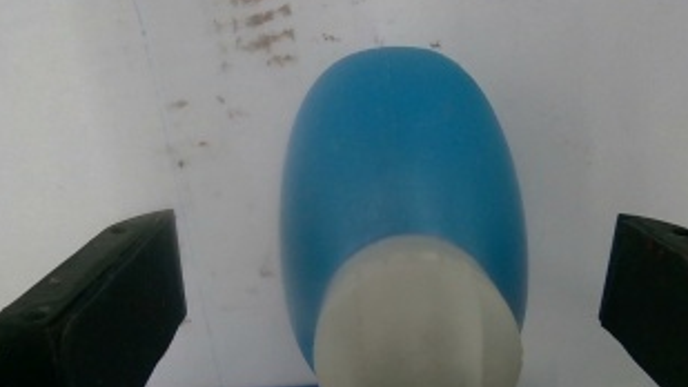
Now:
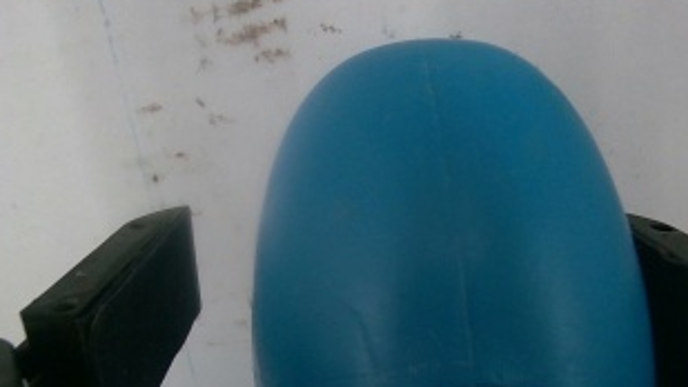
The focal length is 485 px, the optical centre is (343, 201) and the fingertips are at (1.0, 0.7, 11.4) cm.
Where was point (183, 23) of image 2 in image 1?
[208, 33]
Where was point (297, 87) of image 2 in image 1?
[302, 87]
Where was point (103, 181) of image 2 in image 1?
[137, 166]
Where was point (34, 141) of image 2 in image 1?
[79, 131]
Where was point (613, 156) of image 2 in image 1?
[569, 146]
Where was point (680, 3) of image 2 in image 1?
[620, 18]
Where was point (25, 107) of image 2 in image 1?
[72, 103]
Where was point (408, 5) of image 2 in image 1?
[395, 19]
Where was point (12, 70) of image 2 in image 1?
[62, 71]
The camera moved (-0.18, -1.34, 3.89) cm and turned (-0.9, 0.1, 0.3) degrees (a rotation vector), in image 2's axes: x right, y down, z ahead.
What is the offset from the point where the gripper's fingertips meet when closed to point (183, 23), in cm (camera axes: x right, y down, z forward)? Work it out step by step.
Match in image 1: (208, 33)
Lens distortion: small
Corrected for the turn = (208, 33) rotated by (0.9, -0.1, -0.3) degrees = (205, 25)
Parallax in x = 205 - 183 = 22 px
Pixels from centre = 205 - 343 = -138 px
Depth = (focal length * move right - pixels from centre * move ahead) / parallax = (485 * (-0.18) - (-138) * 3.89) / 22 = (-87.3 - (-536.82)) / 22 = 449.52 / 22 = 20.4 cm
Right of the camera = (x - centre x) * depth / focal length = (183 - 343) * 20.4 / 485 = -6.7 cm
Down from the camera = (y - centre y) * depth / focal length = (23 - 201) * 20.4 / 485 = -7.5 cm
From the fingertips = (right, down, depth) - fingertips = (-6.7, -7.5, 20.4) - (1.0, 0.7, 11.4) = (-7.7, -8.2, 9.0) cm
Between the fingers? no
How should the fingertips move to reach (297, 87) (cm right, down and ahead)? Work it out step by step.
Match in image 1: (302, 87)
Lens distortion: small
Corrected for the turn = (302, 87) rotated by (0.9, -0.1, -0.3) degrees = (300, 79)
Parallax in y = 79 - 87 = -8 px, too small to triangulate
Depth ≈ 20.9 cm
Right of the camera = (x - centre x) * depth / focal length = (297 - 343) * 20.9 / 485 = -2.0 cm
Down from the camera = (y - centre y) * depth / focal length = (87 - 201) * 20.9 / 485 = -4.9 cm
From the fingertips = (right, down, depth) - fingertips = (-2.0, -4.9, 20.9) - (1.0, 0.7, 11.4) = (-3.0, -5.6, 9.5) cm
Between the fingers? no
